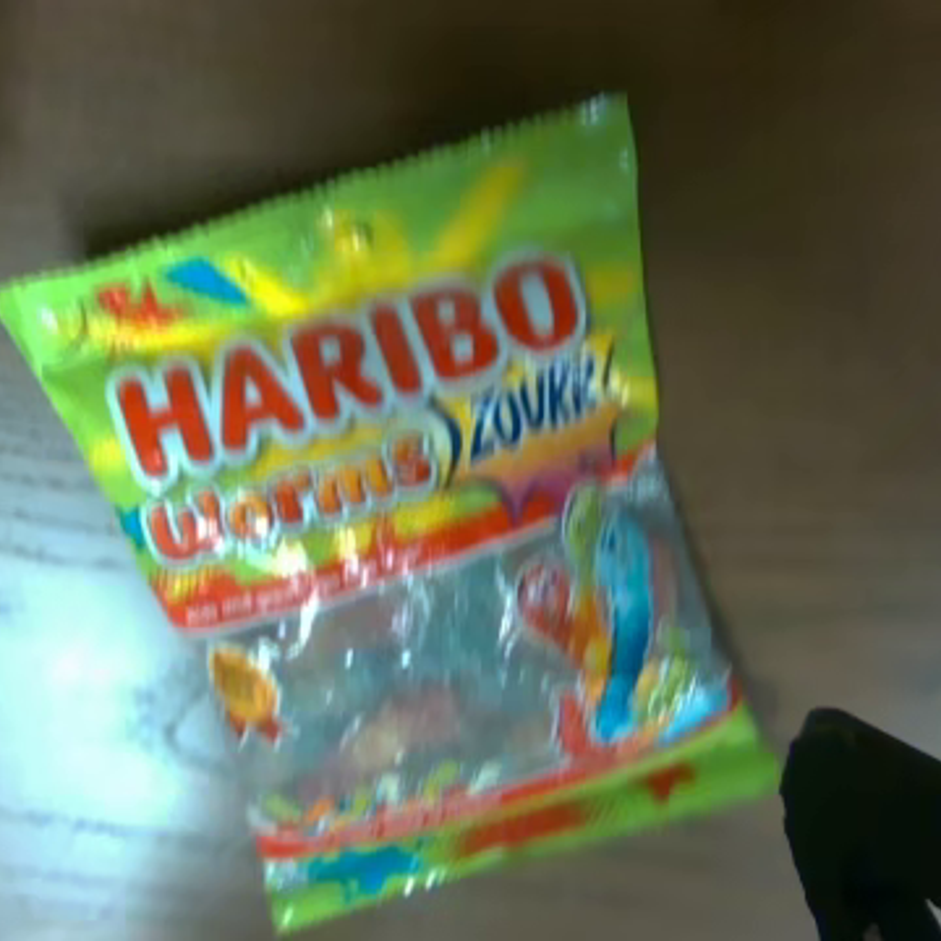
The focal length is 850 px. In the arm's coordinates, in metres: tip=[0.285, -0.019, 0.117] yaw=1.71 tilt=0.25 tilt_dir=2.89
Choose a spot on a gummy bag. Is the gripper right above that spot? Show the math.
Gummy bag: at (343, 375)
Going straight down, the gripper lands at: (329, 536)
Offset right in the image ≈ 0.004 m
Offset up in the image ≈ 0.035 m
Image right, in the arm's axes = (cos(yaw), sin(yaw)) = (cos(1.71), sin(1.71)) = (-0.139, 0.990)
Image up, in the arm's axes = (-sin(yaw), cos(yaw)) = (-0.990, -0.139)
Move = offset right × image right + offset up × image up = 0.004 × (-0.139, 0.990) + 0.035 × (-0.990, -0.139) = (-0.035, -0.001) m
Goal = tip + move = (0.285, -0.019) + (-0.035, -0.001) = (0.250, -0.020) m
Distance to move = √((-0.035)² + (-0.001)²) = 0.035 m
Lined up (within 0.02 m)? 0.035 ≥ 0.02, so no
